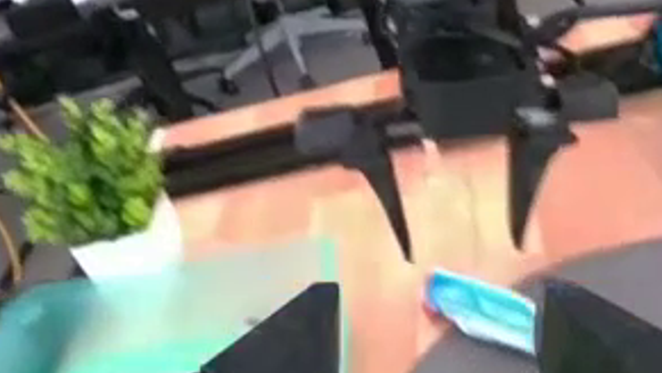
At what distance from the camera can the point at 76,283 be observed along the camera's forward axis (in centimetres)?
56.0

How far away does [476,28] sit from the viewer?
0.38 metres

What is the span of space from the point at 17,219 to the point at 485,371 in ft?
9.24

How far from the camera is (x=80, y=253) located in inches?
23.19

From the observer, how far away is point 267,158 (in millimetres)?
744

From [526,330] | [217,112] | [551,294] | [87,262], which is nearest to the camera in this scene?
[551,294]

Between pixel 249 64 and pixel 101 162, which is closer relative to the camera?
pixel 101 162

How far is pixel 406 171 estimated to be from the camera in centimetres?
66.7

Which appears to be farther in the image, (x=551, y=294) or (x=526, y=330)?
(x=526, y=330)

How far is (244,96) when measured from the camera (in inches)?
125.85

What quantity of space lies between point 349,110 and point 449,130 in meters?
0.07

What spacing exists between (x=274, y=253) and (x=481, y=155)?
0.750ft

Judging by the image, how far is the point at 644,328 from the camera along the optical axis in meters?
0.09

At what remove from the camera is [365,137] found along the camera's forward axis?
418mm

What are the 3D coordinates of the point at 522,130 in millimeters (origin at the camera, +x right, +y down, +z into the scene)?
(111, -32, 423)

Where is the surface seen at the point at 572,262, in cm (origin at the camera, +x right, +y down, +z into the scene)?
(16.6, 5.2, 50.1)

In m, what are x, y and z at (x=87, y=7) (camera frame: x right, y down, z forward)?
(-0.630, -0.463, 1.922)

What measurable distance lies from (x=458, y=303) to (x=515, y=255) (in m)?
0.08

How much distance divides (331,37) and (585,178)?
9.903ft

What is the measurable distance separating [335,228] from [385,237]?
0.174 ft

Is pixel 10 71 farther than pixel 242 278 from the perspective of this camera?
Yes

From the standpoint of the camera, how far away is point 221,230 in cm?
68.1

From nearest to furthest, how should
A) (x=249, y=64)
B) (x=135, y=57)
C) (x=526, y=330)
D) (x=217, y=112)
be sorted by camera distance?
(x=526, y=330)
(x=135, y=57)
(x=217, y=112)
(x=249, y=64)
